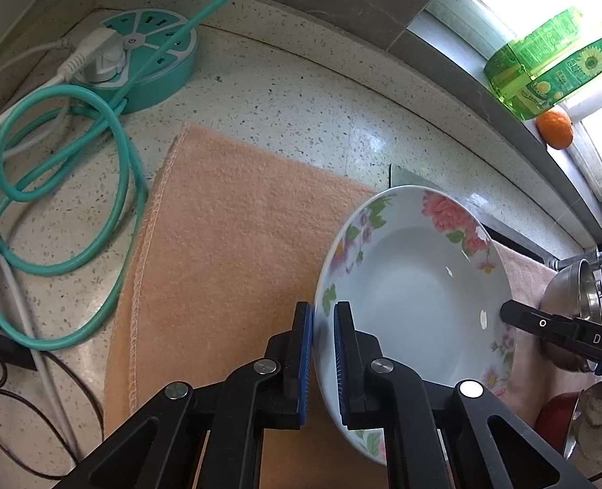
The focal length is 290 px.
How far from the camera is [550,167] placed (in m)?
0.327

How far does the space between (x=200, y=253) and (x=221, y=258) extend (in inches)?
0.45

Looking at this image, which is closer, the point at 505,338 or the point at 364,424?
the point at 364,424

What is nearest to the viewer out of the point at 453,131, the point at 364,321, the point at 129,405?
the point at 129,405

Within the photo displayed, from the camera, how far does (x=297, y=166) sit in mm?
183

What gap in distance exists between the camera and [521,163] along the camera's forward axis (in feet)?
1.080

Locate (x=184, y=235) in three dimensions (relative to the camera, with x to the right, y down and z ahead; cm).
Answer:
(-6.0, -0.4, 14.0)

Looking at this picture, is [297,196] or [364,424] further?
[297,196]

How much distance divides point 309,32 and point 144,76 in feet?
0.545

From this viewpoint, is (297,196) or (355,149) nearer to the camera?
(297,196)

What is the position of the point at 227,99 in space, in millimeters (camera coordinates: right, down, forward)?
(-64, -121, 216)

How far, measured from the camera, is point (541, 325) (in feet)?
0.468

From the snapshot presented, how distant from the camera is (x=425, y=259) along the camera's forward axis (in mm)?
184

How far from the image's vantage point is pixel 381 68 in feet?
0.841

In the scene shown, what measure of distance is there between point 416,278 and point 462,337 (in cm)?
6.4

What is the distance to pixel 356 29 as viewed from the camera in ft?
0.750

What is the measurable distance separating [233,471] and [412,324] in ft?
0.510

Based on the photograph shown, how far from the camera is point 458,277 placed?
189 millimetres

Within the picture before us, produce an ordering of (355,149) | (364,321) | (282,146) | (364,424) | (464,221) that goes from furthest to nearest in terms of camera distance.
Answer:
1. (355,149)
2. (282,146)
3. (464,221)
4. (364,321)
5. (364,424)

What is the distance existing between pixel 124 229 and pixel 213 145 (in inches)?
3.13

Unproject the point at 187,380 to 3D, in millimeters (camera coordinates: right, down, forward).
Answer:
(-56, 66, 122)

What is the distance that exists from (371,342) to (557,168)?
487 millimetres

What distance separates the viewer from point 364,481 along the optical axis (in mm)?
137
